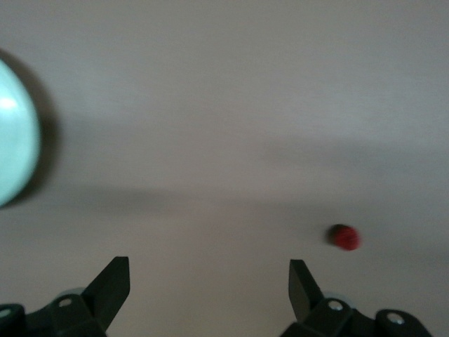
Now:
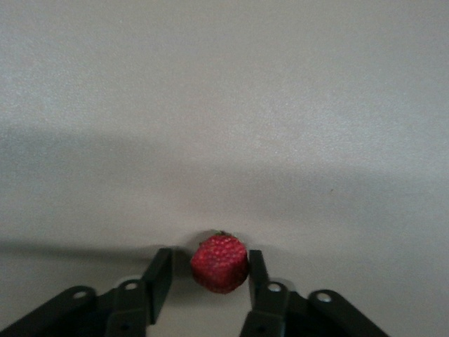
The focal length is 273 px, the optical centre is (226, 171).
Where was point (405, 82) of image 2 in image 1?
[431, 151]
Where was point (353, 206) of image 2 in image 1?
[403, 210]
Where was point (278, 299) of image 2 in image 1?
on the gripper
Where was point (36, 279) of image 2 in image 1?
[265, 245]
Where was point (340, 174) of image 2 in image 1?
[397, 196]
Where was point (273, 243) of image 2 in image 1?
[364, 228]
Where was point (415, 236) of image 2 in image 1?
[436, 224]
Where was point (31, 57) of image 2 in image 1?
[267, 157]
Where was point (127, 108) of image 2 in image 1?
[303, 174]
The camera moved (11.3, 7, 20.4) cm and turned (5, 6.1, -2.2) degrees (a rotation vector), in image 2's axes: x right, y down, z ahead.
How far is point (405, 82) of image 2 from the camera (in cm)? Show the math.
Match in image 1: (431, 151)
Lens distortion: small
Without the rotation = (431, 151) rotated by (-5, -6.1, 2.2) degrees = (389, 182)
Shift in y = 182 − 82 = 100 px
Pixels from centre = 182 − 171 = 11 px
Depth = (focal length × move down − pixels from centre × move ahead) ÷ shift = (273 × 7 − 11 × 20.4) ÷ 100 = (1911 − 224.4) ÷ 100 = 1686.6 ÷ 100 = 16.9 cm
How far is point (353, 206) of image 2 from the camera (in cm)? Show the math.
Match in image 1: (403, 210)
Lens distortion: small
Without the rotation = (403, 210) rotated by (-5, -6.1, 2.2) degrees = (365, 238)
Shift in y = 238 − 206 = 32 px
Pixels from centre = 238 − 171 = 67 px
Depth = (focal length × move down − pixels from centre × move ahead) ÷ shift = (273 × 7 − 67 × 20.4) ÷ 32 = (1911 − 1366.8) ÷ 32 = 544.2 ÷ 32 = 17.0 cm
